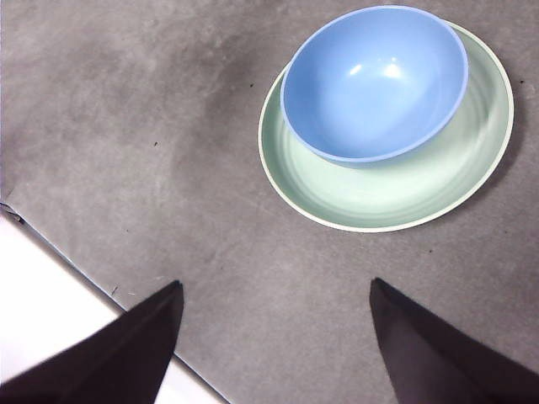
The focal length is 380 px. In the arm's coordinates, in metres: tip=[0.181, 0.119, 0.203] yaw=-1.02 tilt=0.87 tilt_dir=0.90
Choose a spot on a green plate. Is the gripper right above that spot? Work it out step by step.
Green plate: at (401, 193)
Where the gripper would land: (370, 340)
Gap right in the picture ≈ 0.036 m
Gap up in the picture ≈ 0.112 m
Picture right, in the arm's axes = (cos(yaw), sin(yaw)) = (cos(-1.02), sin(-1.02)) = (0.523, -0.852)
Picture up, in the arm's axes = (-sin(yaw), cos(yaw)) = (0.852, 0.523)
Move = gap right × picture right + gap up × picture up = 0.036 × (0.523, -0.852) + 0.112 × (0.852, 0.523) = (0.114, 0.028) m
Target = tip + move = (0.181, 0.119) + (0.114, 0.028) = (0.295, 0.147) m
Length of the move = √(0.114² + 0.028²) = 0.117 m
Lined up (within 0.02 m)? 0.117 ≥ 0.02, so no
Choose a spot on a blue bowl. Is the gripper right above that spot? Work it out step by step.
Blue bowl: at (376, 80)
Where the gripper would land: (370, 340)
Gap right in the picture ≈ 0.028 m
Gap up in the picture ≈ 0.228 m
Picture right, in the arm's axes = (cos(yaw), sin(yaw)) = (cos(-1.02), sin(-1.02)) = (0.523, -0.852)
Picture up, in the arm's axes = (-sin(yaw), cos(yaw)) = (0.852, 0.523)
Move = gap right × picture right + gap up × picture up = 0.028 × (0.523, -0.852) + 0.228 × (0.852, 0.523) = (0.209, 0.095) m
Target = tip + move = (0.181, 0.119) + (0.209, 0.095) = (0.390, 0.214) m
Length of the move = √(0.209² + 0.095²) = 0.230 m
Lined up (within 0.02 m)? 0.230 ≥ 0.02, so no
